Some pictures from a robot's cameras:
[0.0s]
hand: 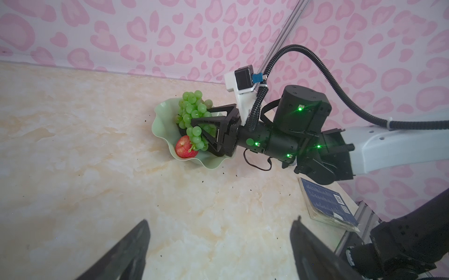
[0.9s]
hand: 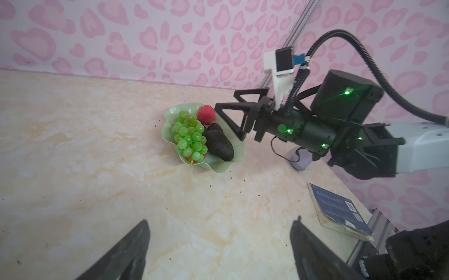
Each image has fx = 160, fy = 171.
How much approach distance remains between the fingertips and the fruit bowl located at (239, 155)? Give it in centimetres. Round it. 29cm
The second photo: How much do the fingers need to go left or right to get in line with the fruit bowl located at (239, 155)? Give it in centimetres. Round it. right: 6cm
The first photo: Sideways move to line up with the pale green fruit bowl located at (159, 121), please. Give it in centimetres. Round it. left: 14cm
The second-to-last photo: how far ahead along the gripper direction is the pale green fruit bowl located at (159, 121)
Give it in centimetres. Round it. 30cm
